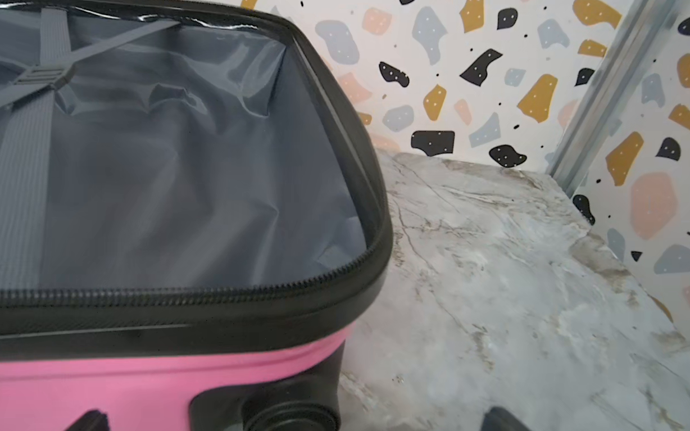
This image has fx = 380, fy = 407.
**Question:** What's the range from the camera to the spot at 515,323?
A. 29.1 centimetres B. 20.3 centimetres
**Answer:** A.

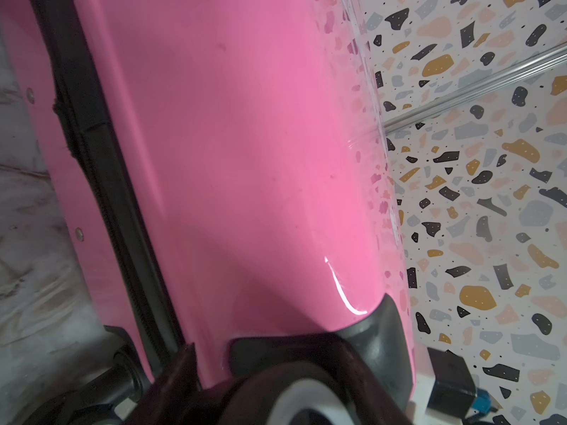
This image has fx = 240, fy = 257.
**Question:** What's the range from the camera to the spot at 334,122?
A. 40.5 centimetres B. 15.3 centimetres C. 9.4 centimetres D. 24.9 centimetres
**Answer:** C.

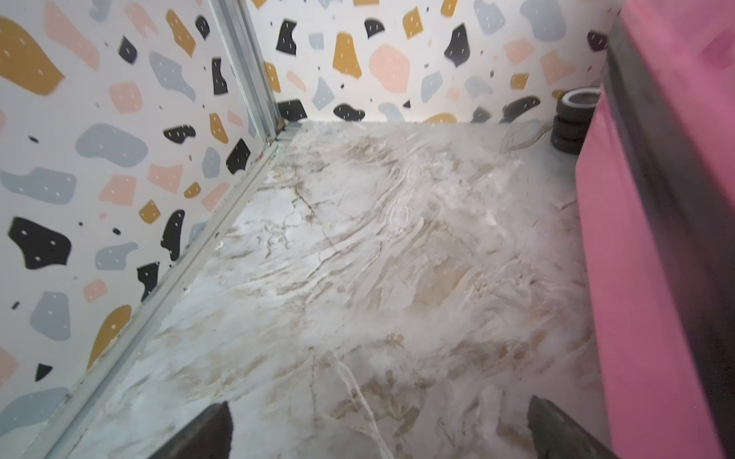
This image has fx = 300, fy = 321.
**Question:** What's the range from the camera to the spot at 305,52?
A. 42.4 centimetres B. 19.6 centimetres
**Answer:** A.

